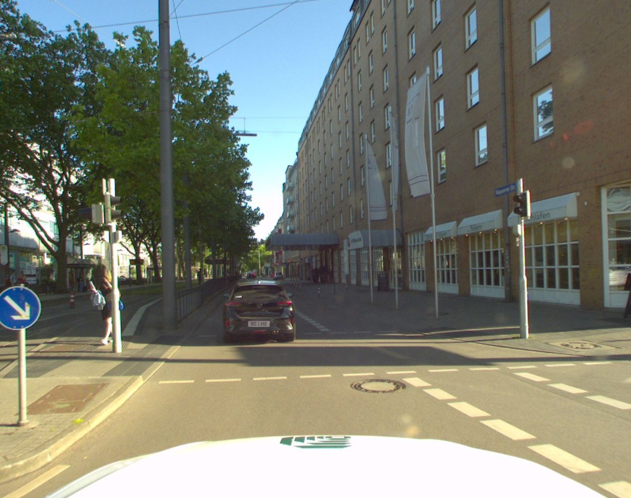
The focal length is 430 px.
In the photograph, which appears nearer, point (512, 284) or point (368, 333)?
point (368, 333)

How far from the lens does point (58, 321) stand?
14.8 m

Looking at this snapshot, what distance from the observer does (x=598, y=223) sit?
13.4 meters

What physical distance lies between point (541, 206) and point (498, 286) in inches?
177

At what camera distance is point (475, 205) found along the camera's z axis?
20.1 m

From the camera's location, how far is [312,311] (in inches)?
703

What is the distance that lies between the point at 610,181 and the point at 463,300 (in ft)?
23.9

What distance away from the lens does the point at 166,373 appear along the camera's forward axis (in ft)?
22.1

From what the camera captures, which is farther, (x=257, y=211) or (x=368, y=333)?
(x=257, y=211)

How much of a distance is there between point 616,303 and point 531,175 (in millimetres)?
5532

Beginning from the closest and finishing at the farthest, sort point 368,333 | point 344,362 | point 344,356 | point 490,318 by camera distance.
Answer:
point 344,362, point 344,356, point 368,333, point 490,318

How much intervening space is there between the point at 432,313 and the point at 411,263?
13.7 meters

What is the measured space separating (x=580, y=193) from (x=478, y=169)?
6.16 m

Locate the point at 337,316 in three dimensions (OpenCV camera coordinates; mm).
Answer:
(776, 2440, 15656)

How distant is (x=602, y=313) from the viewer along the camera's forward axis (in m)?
12.6

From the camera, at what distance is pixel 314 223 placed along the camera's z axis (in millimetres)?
63995

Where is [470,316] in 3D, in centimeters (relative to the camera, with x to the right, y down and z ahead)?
(487, 213, 1362)

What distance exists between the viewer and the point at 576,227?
48.0ft

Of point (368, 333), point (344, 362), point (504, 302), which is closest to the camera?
point (344, 362)

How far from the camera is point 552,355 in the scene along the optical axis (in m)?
7.94

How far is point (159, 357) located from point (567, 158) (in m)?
14.0

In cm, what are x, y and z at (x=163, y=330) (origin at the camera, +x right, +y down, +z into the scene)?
(-411, 220, 1157)

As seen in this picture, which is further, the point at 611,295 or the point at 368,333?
the point at 611,295
